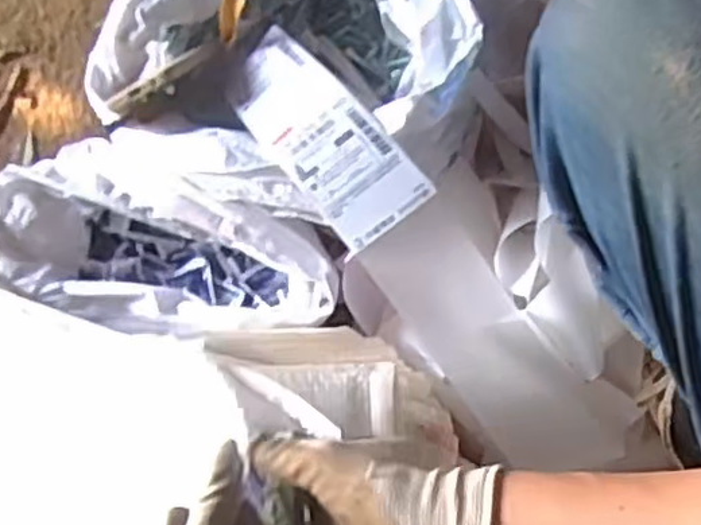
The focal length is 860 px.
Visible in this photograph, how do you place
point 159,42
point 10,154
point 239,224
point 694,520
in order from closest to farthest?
point 694,520, point 239,224, point 159,42, point 10,154

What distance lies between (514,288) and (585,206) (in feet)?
0.79

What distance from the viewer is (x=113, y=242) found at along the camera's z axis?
87.6 cm

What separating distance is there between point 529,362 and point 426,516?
0.26 m

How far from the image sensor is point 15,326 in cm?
72.1

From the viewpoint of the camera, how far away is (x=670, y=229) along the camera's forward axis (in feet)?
1.27

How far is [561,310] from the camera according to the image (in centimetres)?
65.9

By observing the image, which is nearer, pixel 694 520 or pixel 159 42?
pixel 694 520

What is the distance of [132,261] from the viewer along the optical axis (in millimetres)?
844

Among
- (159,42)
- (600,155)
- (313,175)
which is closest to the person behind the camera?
(600,155)

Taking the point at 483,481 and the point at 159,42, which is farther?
the point at 159,42

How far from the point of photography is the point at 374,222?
0.62 metres

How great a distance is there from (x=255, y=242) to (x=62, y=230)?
23.4 centimetres

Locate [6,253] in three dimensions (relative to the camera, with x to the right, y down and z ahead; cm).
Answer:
(-32.7, -0.8, 83.1)

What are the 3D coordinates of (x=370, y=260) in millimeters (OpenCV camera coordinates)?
(14, -1, 622)

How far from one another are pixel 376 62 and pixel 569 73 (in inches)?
15.66

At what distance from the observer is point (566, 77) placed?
407 mm

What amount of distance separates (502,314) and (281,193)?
0.660 ft

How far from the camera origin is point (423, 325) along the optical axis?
64.0 centimetres

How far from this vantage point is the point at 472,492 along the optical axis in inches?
16.15

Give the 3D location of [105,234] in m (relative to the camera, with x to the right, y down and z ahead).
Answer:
(-0.244, -0.028, 0.869)

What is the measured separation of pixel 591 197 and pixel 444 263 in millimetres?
222

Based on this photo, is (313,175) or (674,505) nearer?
(674,505)
